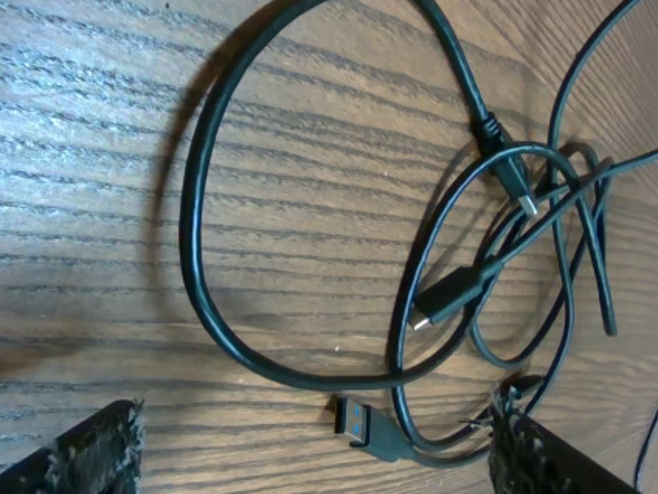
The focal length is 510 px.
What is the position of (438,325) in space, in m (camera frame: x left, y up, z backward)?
(-0.044, -0.032, -0.203)

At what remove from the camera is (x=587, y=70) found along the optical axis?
249 millimetres

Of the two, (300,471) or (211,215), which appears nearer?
(211,215)

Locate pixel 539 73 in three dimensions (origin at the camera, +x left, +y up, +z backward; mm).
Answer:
(-90, 74, -218)

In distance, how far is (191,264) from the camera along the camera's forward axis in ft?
0.383

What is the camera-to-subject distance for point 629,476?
512mm

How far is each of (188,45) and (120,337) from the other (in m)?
0.067

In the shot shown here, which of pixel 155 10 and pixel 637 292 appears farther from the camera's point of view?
pixel 637 292

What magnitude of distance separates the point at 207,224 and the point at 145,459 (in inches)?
2.37

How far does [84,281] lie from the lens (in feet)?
0.345

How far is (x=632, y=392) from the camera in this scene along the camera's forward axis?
0.446m

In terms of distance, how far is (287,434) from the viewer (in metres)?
0.156

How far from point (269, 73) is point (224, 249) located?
0.148ft

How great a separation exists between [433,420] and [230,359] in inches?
4.60

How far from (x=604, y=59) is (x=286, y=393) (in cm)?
23.6

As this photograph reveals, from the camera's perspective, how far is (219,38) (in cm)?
11.5

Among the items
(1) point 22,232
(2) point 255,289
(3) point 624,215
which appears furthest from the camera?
(3) point 624,215

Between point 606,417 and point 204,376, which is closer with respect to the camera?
point 204,376

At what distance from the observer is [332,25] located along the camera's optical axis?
0.136 m

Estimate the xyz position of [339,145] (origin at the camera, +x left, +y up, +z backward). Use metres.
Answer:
(-0.003, 0.029, -0.147)

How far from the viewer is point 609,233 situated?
320mm

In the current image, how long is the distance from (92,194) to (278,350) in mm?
69

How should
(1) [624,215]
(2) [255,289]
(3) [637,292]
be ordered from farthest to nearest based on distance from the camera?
(3) [637,292], (1) [624,215], (2) [255,289]
